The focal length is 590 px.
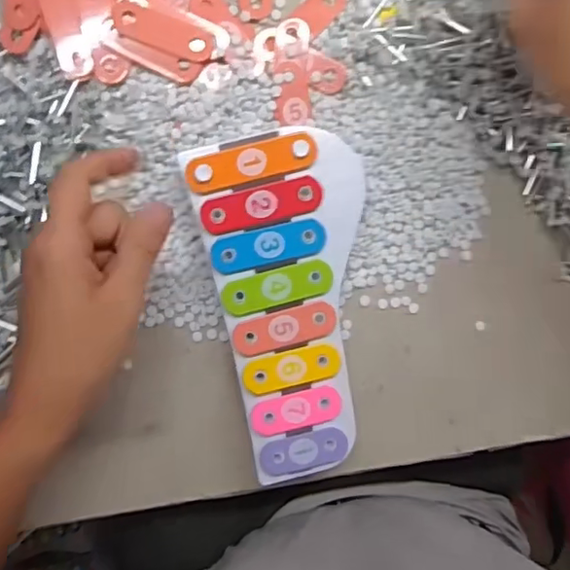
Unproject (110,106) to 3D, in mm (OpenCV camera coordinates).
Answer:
(-120, -122, 405)

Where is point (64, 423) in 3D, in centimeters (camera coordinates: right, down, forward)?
(-11.4, 7.2, 30.4)

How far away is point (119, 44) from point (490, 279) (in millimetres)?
305

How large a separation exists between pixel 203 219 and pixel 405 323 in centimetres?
16.2

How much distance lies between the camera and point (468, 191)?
423mm

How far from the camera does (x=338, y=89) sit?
0.417 metres

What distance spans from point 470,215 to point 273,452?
21.6cm

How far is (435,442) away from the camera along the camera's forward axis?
1.409 feet

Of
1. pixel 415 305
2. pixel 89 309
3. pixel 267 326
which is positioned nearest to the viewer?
pixel 89 309

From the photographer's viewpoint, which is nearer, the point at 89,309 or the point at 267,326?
the point at 89,309

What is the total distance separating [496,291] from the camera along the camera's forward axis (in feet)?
1.392

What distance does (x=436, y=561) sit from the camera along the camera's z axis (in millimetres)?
371

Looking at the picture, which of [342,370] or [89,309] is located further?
[342,370]

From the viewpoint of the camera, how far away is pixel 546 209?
42.1 centimetres

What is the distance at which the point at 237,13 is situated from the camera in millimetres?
411

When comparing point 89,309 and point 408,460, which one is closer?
point 89,309

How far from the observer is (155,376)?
420 mm

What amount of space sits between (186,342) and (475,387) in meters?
0.210

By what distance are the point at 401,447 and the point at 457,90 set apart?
25.8 centimetres

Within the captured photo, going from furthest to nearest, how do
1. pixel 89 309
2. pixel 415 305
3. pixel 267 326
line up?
pixel 415 305 > pixel 267 326 > pixel 89 309

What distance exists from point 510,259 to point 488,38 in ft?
0.497

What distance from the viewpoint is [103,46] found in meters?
0.397

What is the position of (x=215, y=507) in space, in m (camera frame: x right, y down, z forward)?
(-0.061, 0.194, 0.510)
